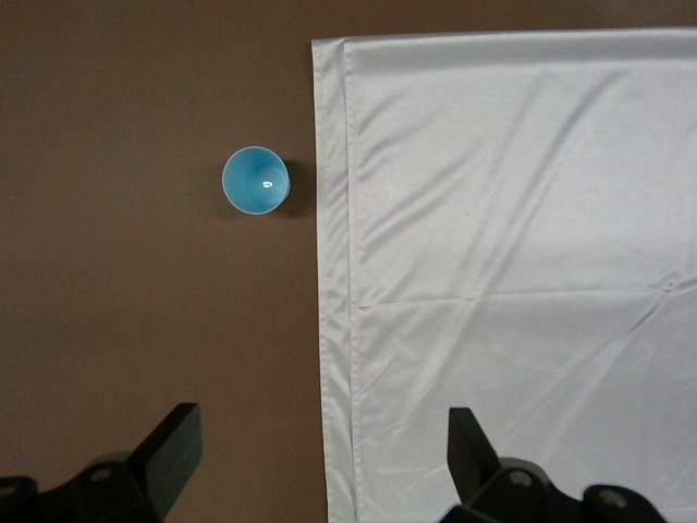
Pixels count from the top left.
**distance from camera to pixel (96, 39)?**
~54.0 centimeters

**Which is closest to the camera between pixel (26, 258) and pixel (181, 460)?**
pixel (181, 460)

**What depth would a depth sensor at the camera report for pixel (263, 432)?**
~60.7 centimeters

